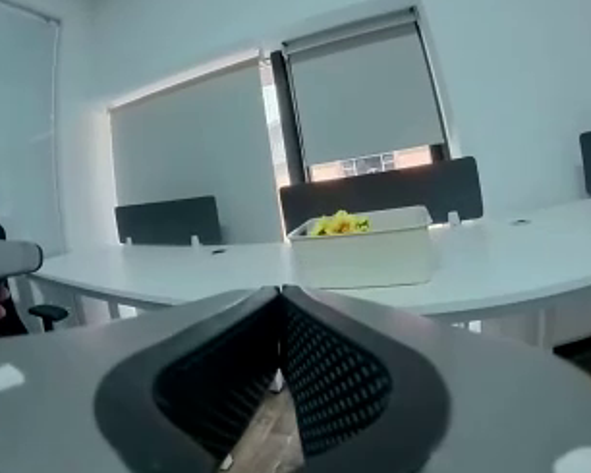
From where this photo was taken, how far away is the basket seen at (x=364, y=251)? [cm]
69.6 centimeters.

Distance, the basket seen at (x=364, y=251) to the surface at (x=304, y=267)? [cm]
15.8 centimeters.

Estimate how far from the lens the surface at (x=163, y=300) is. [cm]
84.6 centimeters.

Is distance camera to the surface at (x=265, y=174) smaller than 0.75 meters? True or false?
False.

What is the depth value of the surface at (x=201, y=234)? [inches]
57.5 inches.

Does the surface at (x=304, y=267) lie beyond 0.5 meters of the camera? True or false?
True.

